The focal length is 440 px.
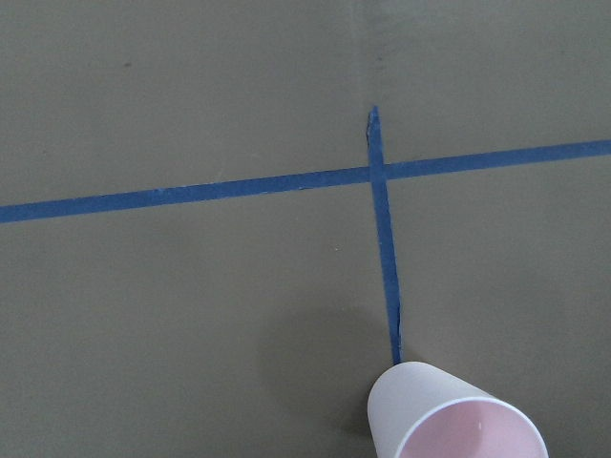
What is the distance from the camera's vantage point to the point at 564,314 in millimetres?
300

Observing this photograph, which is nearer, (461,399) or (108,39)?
(461,399)

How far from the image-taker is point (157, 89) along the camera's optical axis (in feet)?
0.885

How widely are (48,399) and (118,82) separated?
0.197m

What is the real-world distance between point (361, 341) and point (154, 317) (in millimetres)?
131

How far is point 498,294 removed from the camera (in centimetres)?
29.5

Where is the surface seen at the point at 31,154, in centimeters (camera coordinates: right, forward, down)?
(-16.4, 26.4, -4.6)

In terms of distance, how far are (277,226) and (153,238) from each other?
7.6 cm

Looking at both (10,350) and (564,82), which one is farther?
(564,82)

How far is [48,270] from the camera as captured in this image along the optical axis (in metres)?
0.267

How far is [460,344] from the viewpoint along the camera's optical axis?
0.294 m

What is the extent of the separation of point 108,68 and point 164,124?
47mm

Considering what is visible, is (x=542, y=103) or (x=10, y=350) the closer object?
(x=10, y=350)

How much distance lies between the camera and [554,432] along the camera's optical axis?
0.987ft

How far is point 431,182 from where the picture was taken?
0.946 ft

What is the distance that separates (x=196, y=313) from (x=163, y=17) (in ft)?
0.597

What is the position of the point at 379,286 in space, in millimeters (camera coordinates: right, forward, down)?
(47, 287, 36)

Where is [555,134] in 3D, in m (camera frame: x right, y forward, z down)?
(0.166, 0.295, -0.065)

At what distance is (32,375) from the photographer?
0.267 m

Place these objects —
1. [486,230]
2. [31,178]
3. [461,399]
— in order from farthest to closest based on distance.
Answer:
[486,230] > [31,178] > [461,399]

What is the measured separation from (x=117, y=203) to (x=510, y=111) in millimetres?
257

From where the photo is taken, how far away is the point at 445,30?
0.286m

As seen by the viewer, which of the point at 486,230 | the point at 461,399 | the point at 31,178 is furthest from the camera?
the point at 486,230
